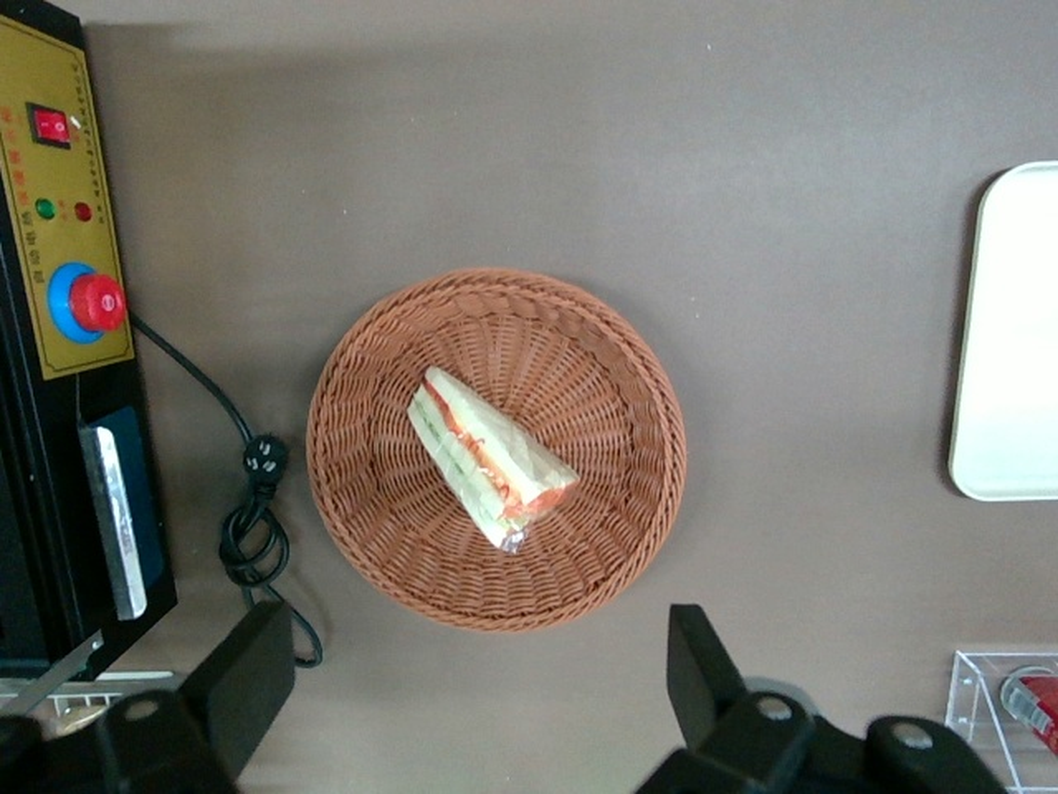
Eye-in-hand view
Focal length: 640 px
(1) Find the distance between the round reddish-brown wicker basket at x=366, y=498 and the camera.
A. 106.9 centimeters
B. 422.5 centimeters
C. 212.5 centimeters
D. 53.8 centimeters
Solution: D. 53.8 centimeters
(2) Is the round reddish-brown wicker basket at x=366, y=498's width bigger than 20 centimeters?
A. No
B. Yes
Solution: B. Yes
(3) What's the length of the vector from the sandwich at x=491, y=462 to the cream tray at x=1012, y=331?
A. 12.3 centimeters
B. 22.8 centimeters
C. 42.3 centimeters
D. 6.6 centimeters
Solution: C. 42.3 centimeters
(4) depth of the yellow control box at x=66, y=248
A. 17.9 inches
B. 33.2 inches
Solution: A. 17.9 inches
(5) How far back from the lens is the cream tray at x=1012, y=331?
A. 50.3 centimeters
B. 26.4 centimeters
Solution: A. 50.3 centimeters
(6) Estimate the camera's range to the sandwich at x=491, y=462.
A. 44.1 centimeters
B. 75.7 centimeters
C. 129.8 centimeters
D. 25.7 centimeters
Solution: A. 44.1 centimeters
